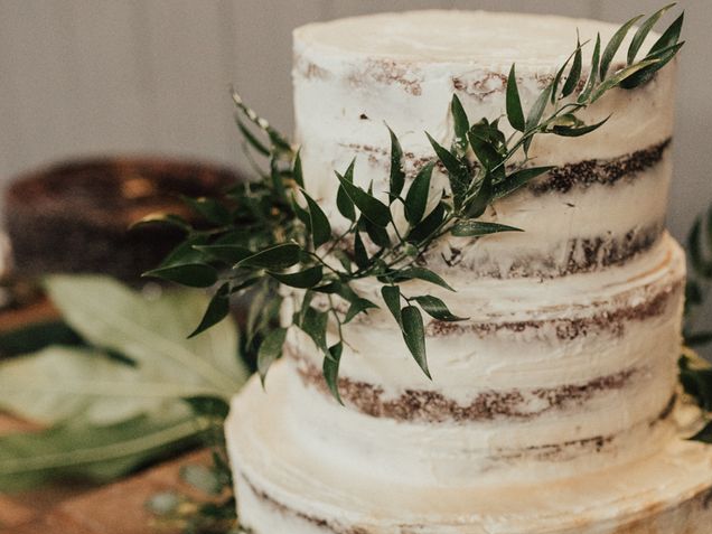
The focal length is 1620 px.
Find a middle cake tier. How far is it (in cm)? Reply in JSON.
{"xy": [502, 382], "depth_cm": 78.7}
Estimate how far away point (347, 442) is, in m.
0.827
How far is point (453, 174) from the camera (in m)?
0.746
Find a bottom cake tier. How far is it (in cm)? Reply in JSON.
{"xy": [486, 522], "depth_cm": 78.7}
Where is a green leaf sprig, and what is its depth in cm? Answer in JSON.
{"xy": [371, 237], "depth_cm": 77.0}
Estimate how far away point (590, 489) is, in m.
0.812
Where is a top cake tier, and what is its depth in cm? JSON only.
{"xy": [475, 68], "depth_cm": 74.2}
